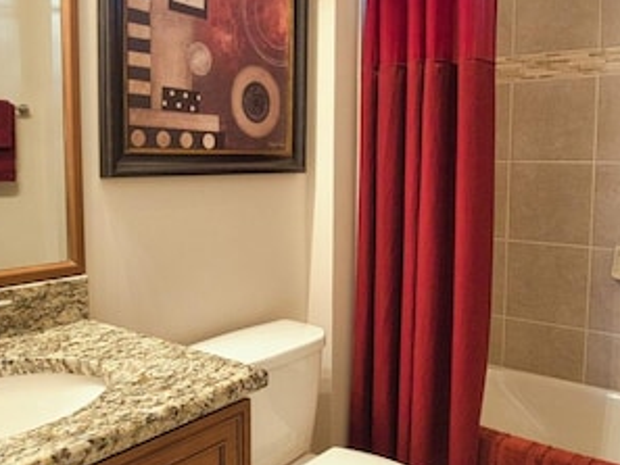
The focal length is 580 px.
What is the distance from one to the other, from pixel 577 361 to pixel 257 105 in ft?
5.45

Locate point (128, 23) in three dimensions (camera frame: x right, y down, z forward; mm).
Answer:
(-414, -479, 1292)

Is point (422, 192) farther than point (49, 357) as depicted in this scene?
Yes

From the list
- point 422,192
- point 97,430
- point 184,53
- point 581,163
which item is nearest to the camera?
point 97,430

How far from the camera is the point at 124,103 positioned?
131 cm

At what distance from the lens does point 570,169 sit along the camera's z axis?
230 centimetres

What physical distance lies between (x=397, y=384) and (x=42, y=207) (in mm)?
1205

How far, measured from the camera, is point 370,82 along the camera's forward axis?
181 centimetres

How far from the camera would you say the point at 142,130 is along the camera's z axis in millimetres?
1355

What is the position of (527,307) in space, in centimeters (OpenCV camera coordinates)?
(91, 31, 245)

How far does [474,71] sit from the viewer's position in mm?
1634

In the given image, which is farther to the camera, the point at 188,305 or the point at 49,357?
the point at 188,305

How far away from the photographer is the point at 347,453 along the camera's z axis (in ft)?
5.18

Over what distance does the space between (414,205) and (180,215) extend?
708 mm

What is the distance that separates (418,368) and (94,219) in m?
1.03

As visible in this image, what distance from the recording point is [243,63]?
158 cm

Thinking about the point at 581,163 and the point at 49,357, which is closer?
the point at 49,357

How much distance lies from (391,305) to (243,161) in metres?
0.65

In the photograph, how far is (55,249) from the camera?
4.07 feet

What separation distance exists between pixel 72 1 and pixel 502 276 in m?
1.97

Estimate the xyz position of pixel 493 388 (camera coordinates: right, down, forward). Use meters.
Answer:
(0.77, 0.65, 2.47)

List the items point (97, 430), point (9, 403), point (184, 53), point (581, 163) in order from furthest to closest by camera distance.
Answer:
1. point (581, 163)
2. point (184, 53)
3. point (9, 403)
4. point (97, 430)

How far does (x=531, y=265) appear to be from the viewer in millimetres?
2426
